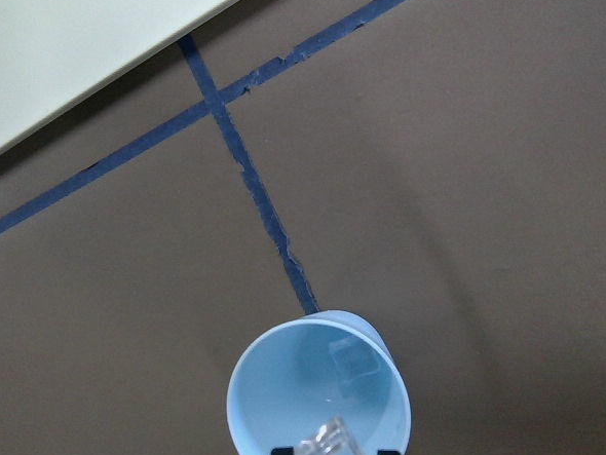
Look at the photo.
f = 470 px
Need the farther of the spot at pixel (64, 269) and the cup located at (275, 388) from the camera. the spot at pixel (64, 269)
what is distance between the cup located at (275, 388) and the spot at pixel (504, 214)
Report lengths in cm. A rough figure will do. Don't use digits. fifteen centimetres
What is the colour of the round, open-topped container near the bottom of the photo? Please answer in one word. Blue
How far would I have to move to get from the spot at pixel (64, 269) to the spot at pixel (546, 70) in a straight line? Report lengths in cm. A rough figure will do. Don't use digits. thirty-one centimetres
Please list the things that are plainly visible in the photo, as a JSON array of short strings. ["light blue cup", "dark blue tape strips", "brownish-grey surface", "white flat-edged object"]
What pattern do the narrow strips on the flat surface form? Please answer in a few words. Two crossing lines
